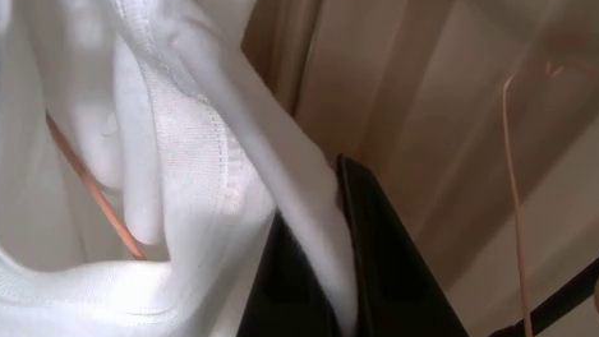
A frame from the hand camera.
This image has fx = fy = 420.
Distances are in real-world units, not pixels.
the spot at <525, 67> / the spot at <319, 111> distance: 340 millimeters.
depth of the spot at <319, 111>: 756 millimeters.
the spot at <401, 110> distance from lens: 671 millimeters.
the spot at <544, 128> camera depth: 556 millimeters.
